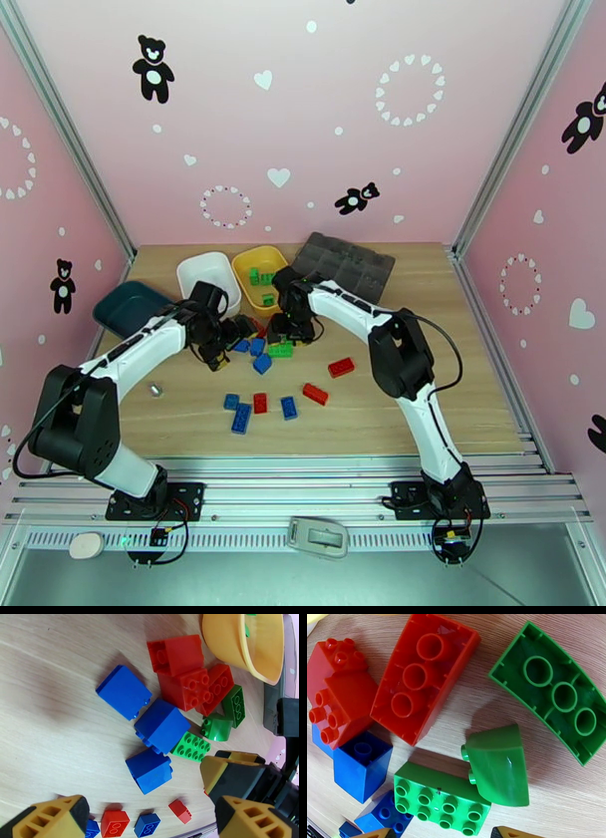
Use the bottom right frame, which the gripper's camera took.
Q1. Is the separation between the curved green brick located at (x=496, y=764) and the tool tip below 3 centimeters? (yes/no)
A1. no

